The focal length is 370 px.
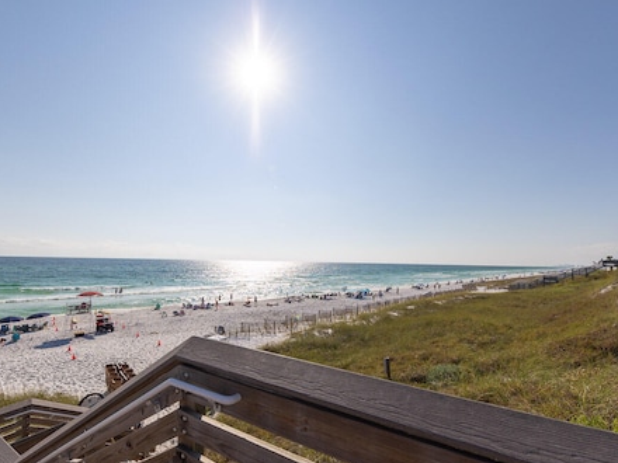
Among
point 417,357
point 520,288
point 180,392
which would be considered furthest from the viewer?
point 520,288

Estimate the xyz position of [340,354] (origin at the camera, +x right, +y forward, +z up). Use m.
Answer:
(1.28, 15.43, -5.29)

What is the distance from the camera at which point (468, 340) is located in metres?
14.2

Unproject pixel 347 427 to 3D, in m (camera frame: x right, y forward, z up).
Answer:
(0.13, 1.28, -0.71)

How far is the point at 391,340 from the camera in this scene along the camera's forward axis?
1694 cm

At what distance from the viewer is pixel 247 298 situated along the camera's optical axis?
53.0 meters

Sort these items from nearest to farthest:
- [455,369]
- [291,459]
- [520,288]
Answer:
[291,459] → [455,369] → [520,288]

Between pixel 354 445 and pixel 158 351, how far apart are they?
2138 cm

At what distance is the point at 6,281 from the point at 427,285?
242 ft

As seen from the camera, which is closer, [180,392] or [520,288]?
[180,392]

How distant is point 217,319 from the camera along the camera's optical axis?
32.5 metres

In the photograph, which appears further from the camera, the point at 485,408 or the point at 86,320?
the point at 86,320

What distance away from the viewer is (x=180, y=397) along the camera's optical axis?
1.86 metres

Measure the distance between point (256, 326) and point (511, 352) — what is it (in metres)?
20.2

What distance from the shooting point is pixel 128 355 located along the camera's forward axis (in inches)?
751

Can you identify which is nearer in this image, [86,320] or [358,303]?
[86,320]

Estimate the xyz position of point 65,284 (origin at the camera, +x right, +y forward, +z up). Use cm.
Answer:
(-4274, 6115, -945)

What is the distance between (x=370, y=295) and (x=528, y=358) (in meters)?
44.5

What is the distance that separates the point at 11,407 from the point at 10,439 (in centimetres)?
70

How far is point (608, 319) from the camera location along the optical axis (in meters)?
10.7

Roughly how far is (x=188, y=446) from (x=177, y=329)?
92.7 feet

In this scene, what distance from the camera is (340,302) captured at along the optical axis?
4520 centimetres

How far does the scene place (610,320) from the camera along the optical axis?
1025 centimetres
